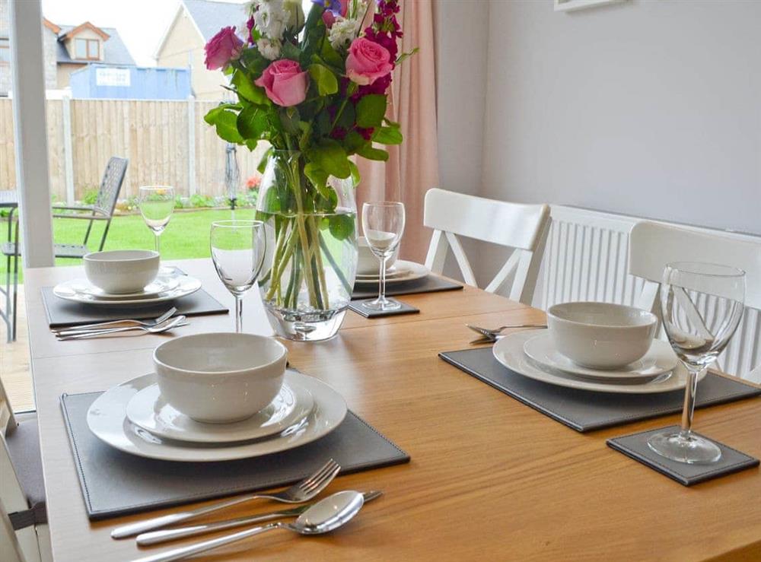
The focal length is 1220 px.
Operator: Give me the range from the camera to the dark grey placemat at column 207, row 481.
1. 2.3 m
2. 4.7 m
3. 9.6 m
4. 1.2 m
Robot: 4. 1.2 m
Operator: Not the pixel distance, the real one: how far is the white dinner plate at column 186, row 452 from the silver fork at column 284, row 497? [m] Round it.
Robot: 0.1 m
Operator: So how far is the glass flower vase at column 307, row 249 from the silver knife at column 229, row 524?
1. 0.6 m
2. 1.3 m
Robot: 1. 0.6 m
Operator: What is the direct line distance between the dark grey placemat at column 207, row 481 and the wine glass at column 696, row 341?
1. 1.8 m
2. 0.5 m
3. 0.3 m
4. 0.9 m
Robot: 2. 0.5 m
